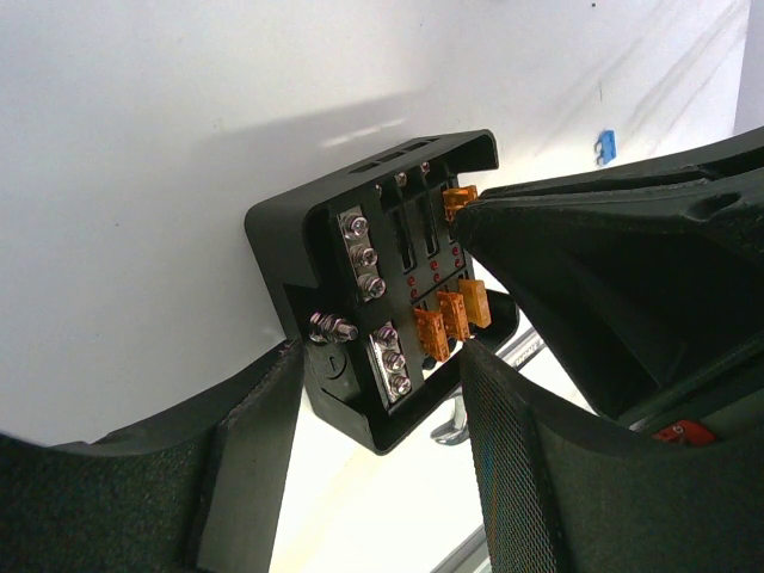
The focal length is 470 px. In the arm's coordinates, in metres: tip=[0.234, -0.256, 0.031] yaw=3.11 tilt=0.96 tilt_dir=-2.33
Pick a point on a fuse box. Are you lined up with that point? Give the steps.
Fuse box: pixel (282, 242)
Going straight down, the gripper lands at: (362, 344)
Gap right in the picture ≈ -0.025 m
Gap up in the picture ≈ 0.034 m
Picture right, in the arm's axes = (cos(yaw), sin(yaw)) = (cos(3.11), sin(3.11)) = (-1.000, 0.032)
Picture up, in the arm's axes = (-sin(yaw), cos(yaw)) = (-0.032, -1.000)
Move = gap right * picture right + gap up * picture up = -0.025 * (-1.000, 0.032) + 0.034 * (-0.032, -1.000) = (0.024, -0.035) m
New position = tip + move = (0.234, -0.256) + (0.024, -0.035) = (0.258, -0.291) m
Distance to move = sqrt(0.024^2 + (-0.035)^2) = 0.042 m
Lined up (within 0.02 m)? 0.042 >= 0.02, so no
